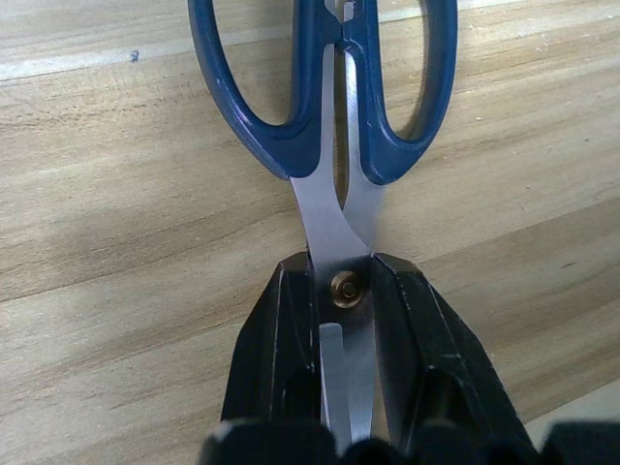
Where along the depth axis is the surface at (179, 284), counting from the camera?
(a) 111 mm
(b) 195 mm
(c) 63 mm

a

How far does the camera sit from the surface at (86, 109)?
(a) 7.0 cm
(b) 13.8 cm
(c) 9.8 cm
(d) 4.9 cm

c

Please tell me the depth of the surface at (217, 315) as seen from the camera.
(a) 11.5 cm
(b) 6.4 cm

a

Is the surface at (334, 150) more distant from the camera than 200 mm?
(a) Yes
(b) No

b

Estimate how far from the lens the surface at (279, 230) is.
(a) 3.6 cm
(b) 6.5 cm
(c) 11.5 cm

c

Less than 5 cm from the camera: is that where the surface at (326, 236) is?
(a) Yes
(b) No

b

